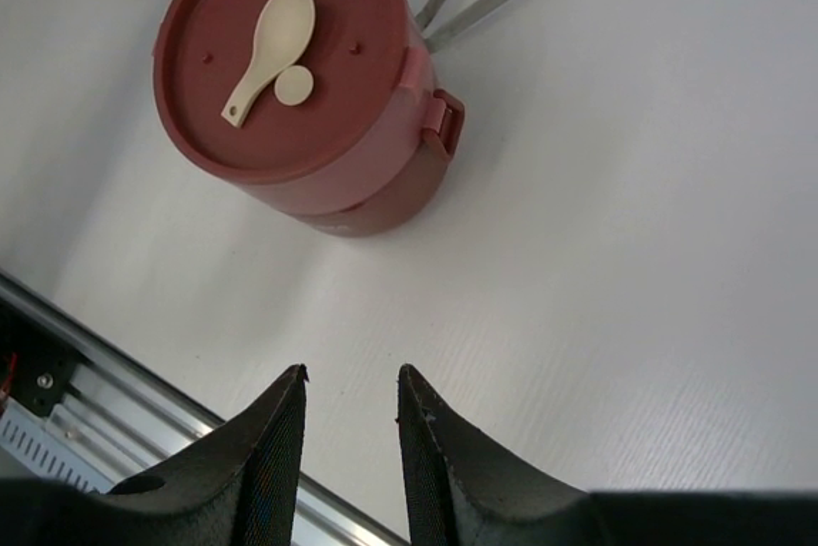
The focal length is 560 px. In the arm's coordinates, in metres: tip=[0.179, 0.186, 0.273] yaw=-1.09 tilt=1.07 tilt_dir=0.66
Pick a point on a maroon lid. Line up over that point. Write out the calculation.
Maroon lid: pixel (354, 54)
Where the gripper would land: (470, 380)
Gap right in the picture: about -0.032 m
Gap up in the picture: about 0.160 m
Picture right, in the arm's axes = (cos(yaw), sin(yaw)) = (cos(-1.09), sin(-1.09)) = (0.462, -0.887)
Picture up, in the arm's axes = (-sin(yaw), cos(yaw)) = (0.887, 0.462)
Move = gap right * picture right + gap up * picture up = -0.032 * (0.462, -0.887) + 0.160 * (0.887, 0.462) = (0.127, 0.102) m
New position = tip + move = (0.179, 0.186) + (0.127, 0.102) = (0.306, 0.288) m
Length of the move = sqrt(0.127^2 + 0.102^2) = 0.163 m
Lined up already (within 0.02 m)? 0.163 >= 0.02, so no
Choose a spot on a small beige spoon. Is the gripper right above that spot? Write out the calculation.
Small beige spoon: pixel (284, 29)
Where the gripper would land: (470, 380)
Gap right in the picture: about -0.067 m
Gap up in the picture: about 0.175 m
Picture right, in the arm's axes = (cos(yaw), sin(yaw)) = (cos(-1.09), sin(-1.09)) = (0.462, -0.887)
Picture up, in the arm's axes = (-sin(yaw), cos(yaw)) = (0.887, 0.462)
Move = gap right * picture right + gap up * picture up = -0.067 * (0.462, -0.887) + 0.175 * (0.887, 0.462) = (0.124, 0.140) m
New position = tip + move = (0.179, 0.186) + (0.124, 0.140) = (0.303, 0.326) m
Length of the move = sqrt(0.124^2 + 0.140^2) = 0.187 m
Lined up (within 0.02 m)? 0.187 >= 0.02, so no
